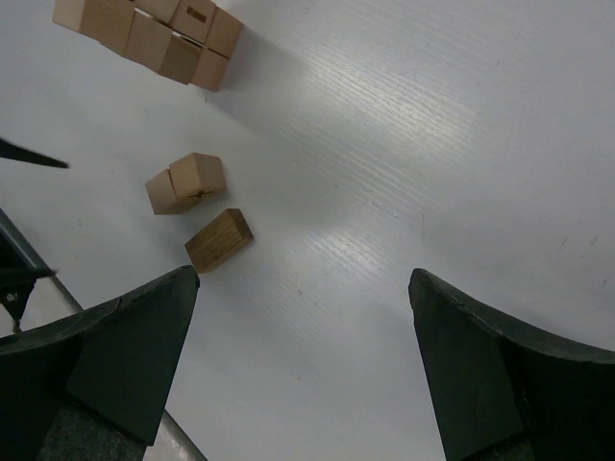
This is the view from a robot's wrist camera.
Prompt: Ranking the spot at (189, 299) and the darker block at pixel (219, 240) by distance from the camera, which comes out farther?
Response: The darker block at pixel (219, 240).

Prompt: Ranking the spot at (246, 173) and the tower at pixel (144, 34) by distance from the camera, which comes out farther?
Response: The spot at (246, 173).

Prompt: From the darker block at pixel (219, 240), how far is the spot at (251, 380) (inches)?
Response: About 4.8in.

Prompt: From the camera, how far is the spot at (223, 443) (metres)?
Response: About 0.334m.

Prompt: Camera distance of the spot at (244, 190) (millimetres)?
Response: About 311mm.

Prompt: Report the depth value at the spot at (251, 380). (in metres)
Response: About 0.316m.

